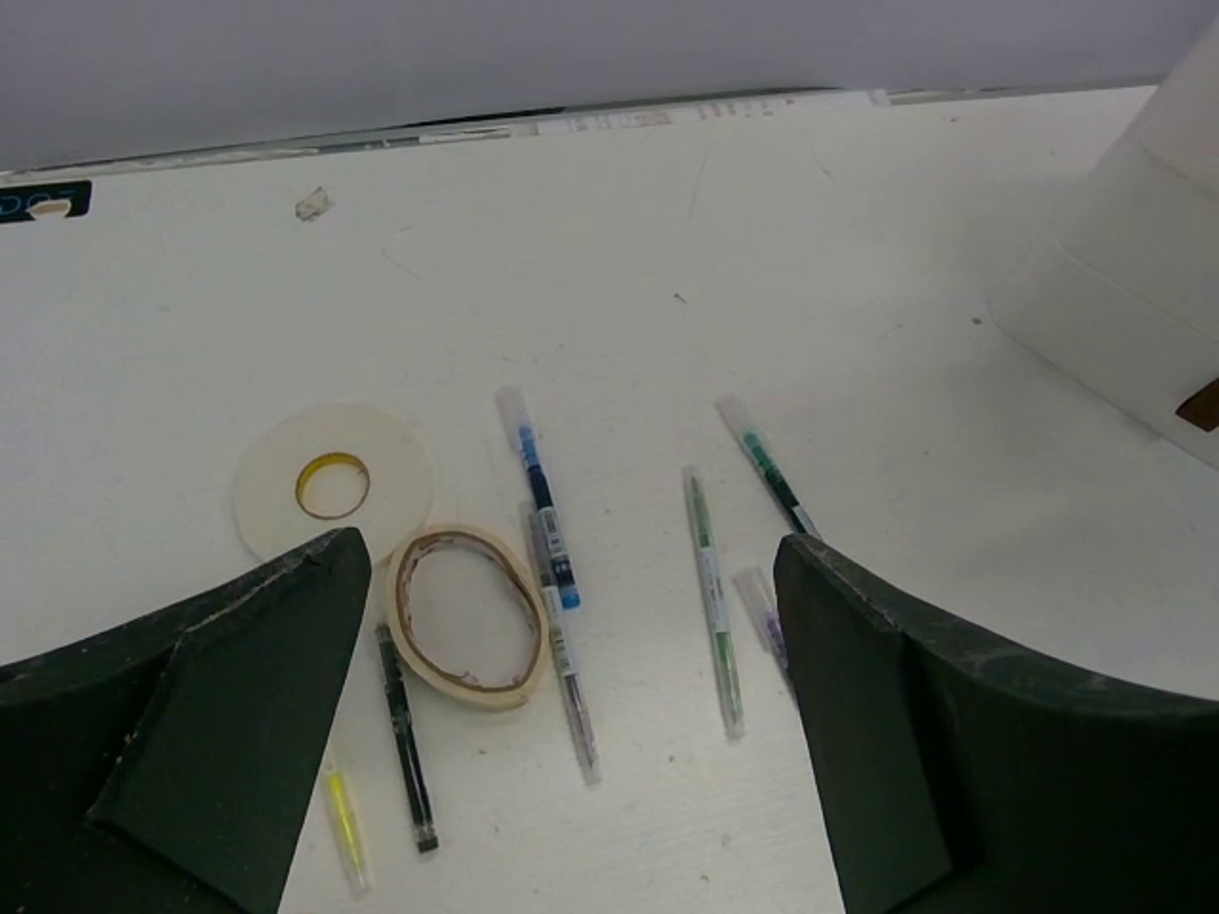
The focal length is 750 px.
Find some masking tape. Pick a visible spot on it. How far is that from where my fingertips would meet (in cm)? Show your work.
Where the fingertips would meet: at (568, 548), depth ≈ 14.9 cm
Masking tape: at (467, 690), depth ≈ 37.0 cm
Ahead = object depth − fingertip depth = 37.0 − 14.9 = 22.1 cm
Right of the fingertips ≈ -5.8 cm
Down from the fingertips ≈ 9.5 cm
Straight-line distance = √(ahead² + right² + down²) = √(22.1² + (-5.8)² + 9.5²) = 24.7 cm
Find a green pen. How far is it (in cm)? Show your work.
Position in the image: (696, 494)
Edge pixels: (691, 465), (737, 737)
Span in the image = √((737 − 691)² + (737 − 465)²) = 276 px
Real span ≈ 15.5 cm
Distance from the camera = focal length × real span ÷ span in the image = 750 × 15.5 ÷ 276 = 42.1 cm
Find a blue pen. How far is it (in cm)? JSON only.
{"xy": [509, 398], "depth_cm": 46.3}
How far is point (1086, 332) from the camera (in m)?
0.46
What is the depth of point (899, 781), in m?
0.09
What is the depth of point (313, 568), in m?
0.12
